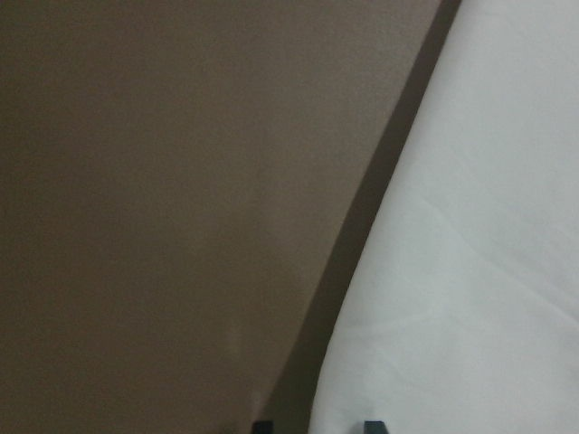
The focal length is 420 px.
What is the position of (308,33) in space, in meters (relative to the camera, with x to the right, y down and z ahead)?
(0.007, -0.073, 0.163)

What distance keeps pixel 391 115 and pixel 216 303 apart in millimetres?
105

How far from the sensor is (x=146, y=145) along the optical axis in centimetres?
14.2

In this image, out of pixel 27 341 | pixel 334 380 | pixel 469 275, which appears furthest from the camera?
pixel 469 275

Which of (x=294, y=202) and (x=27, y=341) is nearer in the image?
(x=27, y=341)

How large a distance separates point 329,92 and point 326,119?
1.1 cm

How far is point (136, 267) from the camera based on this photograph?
141 mm

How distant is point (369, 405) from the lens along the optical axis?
161 mm

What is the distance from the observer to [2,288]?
128mm

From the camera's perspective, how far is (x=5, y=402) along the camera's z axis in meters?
0.128

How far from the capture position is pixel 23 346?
130mm

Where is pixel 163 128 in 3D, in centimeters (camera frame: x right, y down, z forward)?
(-4.3, -3.1, 14.4)

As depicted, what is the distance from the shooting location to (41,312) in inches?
5.19

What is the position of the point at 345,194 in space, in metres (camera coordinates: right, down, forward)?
(0.022, -0.010, 0.170)

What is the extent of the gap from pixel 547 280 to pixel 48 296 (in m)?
0.210

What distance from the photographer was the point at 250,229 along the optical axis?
156 millimetres

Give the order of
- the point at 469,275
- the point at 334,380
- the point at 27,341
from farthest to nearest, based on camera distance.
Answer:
the point at 469,275, the point at 334,380, the point at 27,341

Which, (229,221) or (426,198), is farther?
(426,198)

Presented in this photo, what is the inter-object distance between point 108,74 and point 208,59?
0.034 m

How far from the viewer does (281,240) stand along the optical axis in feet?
0.525

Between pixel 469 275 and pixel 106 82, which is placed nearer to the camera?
pixel 106 82

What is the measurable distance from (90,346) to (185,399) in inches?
1.46

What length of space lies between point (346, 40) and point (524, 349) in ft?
0.521
